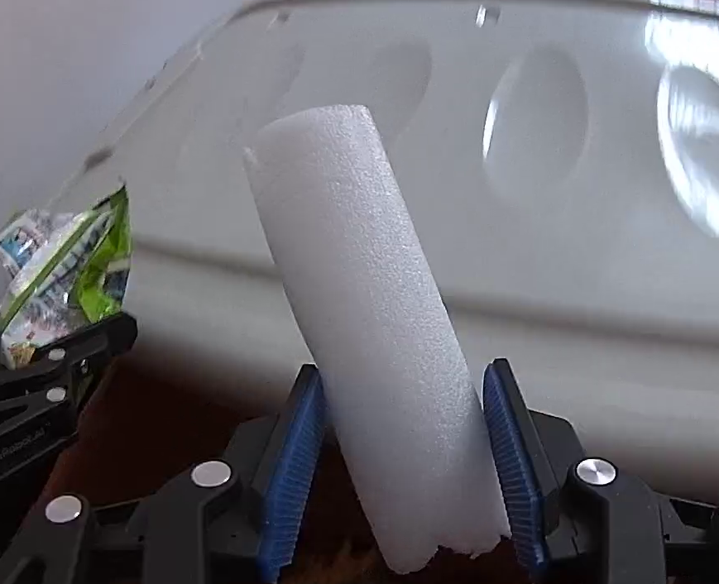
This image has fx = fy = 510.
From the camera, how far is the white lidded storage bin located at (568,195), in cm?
26.4 centimetres

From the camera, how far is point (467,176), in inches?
11.4 inches

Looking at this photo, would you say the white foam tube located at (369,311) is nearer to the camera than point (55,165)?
yes

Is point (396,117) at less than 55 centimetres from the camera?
yes

